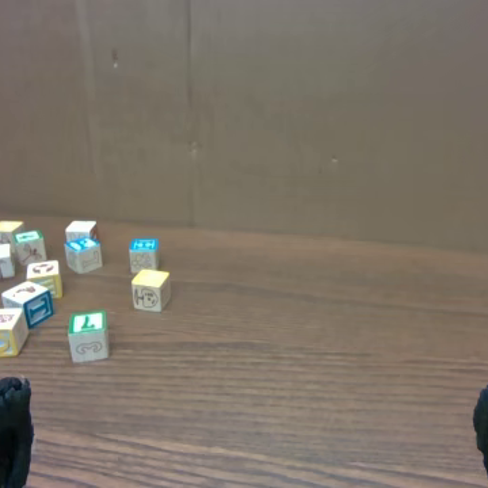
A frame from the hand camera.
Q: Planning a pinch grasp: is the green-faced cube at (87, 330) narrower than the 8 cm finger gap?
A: Yes
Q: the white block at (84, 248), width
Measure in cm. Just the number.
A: 3.8
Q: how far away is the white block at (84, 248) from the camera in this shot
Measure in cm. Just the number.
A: 50.3
